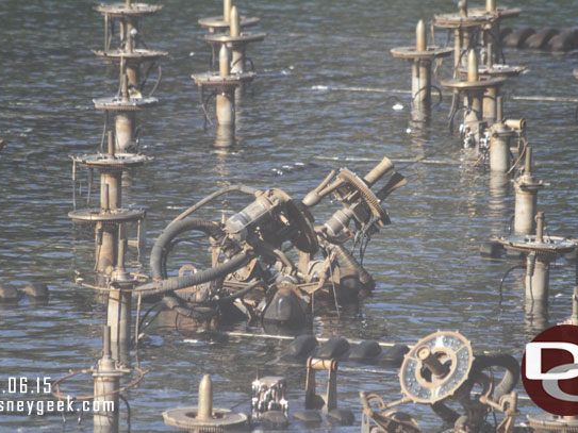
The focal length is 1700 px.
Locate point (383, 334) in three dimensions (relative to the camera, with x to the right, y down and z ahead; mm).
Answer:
(2172, 2709, 38894)

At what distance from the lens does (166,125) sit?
2705 inches

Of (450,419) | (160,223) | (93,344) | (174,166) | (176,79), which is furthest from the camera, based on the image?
(176,79)

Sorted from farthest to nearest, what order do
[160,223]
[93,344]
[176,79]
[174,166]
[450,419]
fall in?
[176,79], [174,166], [160,223], [93,344], [450,419]

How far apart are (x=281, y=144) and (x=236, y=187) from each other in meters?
24.0

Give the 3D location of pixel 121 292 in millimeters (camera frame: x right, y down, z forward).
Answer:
(-3506, 1585, 35615)

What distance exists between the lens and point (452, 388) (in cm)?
2994

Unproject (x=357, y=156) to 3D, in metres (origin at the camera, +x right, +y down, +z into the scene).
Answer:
(2.48, -2.17, 61.71)

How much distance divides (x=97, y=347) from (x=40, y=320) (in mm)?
2870

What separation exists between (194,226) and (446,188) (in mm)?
17553

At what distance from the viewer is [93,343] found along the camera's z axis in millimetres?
37714

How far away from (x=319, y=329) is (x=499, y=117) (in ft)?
63.2

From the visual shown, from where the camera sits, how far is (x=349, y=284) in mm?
41992

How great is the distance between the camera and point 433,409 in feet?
102

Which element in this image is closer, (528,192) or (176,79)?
(528,192)

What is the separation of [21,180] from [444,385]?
30.0 metres

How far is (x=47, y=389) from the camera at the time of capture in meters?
34.4

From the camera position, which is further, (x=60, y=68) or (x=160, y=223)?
(x=60, y=68)

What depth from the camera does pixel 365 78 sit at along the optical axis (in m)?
78.5

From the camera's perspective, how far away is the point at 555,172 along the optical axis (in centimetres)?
5854

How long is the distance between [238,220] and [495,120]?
90.4 feet

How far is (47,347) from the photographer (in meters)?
37.5

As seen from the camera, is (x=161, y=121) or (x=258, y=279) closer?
(x=258, y=279)
